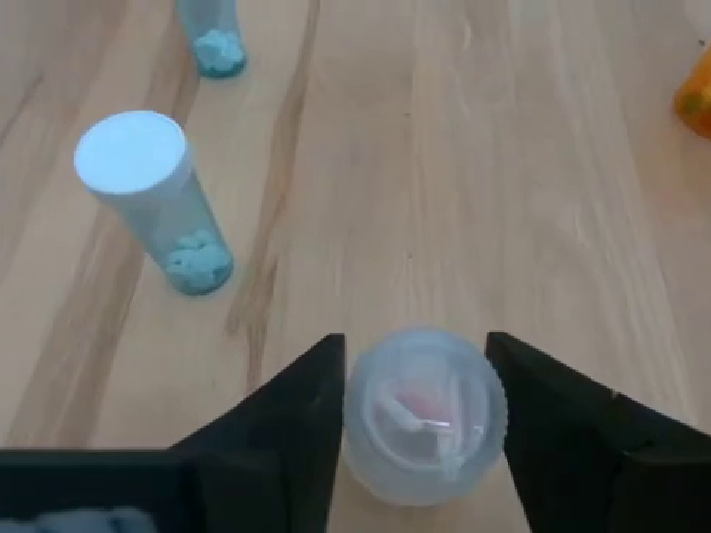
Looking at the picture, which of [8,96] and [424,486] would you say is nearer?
[424,486]

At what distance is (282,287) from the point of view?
0.545 feet

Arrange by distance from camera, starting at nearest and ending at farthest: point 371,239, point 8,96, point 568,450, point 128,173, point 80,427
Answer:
point 568,450 → point 128,173 → point 80,427 → point 371,239 → point 8,96

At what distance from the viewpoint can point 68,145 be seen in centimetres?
19.5

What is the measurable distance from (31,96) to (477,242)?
0.197m

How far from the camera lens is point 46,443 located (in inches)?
5.60

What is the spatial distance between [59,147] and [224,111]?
0.219ft

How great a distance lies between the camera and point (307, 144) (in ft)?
0.644

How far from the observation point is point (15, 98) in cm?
20.7

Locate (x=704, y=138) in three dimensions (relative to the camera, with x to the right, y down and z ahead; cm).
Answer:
(15.0, -5.5, 20.0)

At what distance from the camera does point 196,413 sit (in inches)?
5.76

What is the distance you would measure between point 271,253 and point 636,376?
0.129 metres

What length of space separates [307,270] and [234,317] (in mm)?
30

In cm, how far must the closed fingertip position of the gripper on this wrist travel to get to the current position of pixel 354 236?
7.5

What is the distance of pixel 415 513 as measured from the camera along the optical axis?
0.134 m

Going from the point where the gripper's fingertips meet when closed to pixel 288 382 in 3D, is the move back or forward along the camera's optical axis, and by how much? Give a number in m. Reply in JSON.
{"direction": "back", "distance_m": 0.030}

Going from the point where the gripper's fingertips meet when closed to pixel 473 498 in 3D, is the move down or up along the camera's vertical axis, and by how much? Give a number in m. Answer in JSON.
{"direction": "down", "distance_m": 0.048}

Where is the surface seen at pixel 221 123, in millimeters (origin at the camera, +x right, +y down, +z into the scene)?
(-56, -60, 201)

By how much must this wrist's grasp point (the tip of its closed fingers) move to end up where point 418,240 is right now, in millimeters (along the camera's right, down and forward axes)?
(10, -29, 67)

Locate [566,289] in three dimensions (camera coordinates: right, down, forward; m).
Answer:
(0.075, 0.008, 0.167)

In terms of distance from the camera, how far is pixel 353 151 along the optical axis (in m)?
0.194

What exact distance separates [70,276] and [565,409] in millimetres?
164

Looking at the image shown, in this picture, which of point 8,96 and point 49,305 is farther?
point 8,96

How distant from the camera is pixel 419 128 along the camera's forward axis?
0.659 feet

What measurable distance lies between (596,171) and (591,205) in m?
0.018

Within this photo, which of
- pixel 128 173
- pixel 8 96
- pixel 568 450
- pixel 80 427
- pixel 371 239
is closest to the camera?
pixel 568 450
